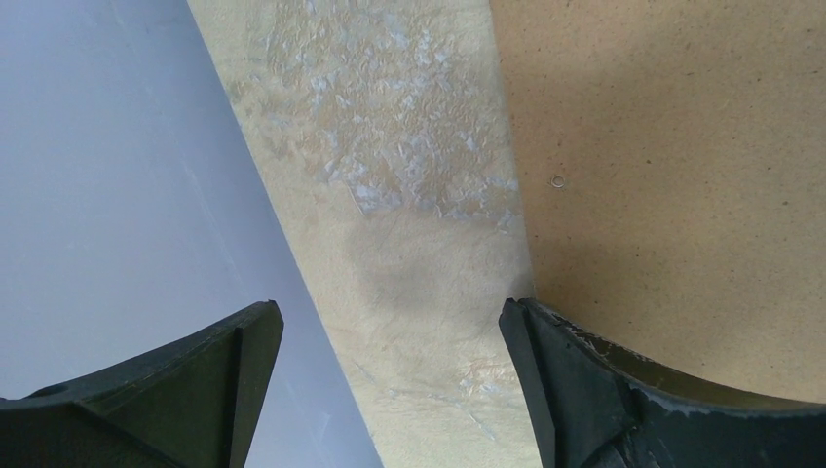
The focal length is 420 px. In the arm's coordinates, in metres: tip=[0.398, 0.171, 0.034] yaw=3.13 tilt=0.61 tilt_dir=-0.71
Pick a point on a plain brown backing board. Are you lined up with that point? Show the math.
Plain brown backing board: at (666, 90)
Going straight down, the gripper lands at: (426, 278)
Error right in the picture ≈ 0.067 m
Error up in the picture ≈ 0.076 m
Picture right, in the arm's axes = (cos(yaw), sin(yaw)) = (cos(3.13), sin(3.13)) = (-1.000, 0.012)
Picture up, in the arm's axes = (-sin(yaw), cos(yaw)) = (-0.012, -1.000)
Move = error right · picture right + error up · picture up = 0.067 · (-1.000, 0.012) + 0.076 · (-0.012, -1.000) = (-0.068, -0.075) m
Goal = tip + move = (0.398, 0.171) + (-0.068, -0.075) = (0.330, 0.096) m
Distance to move = √((-0.068)² + (-0.075)²) = 0.101 m
Lined up (within 0.02 m)? 0.101 ≥ 0.02, so no
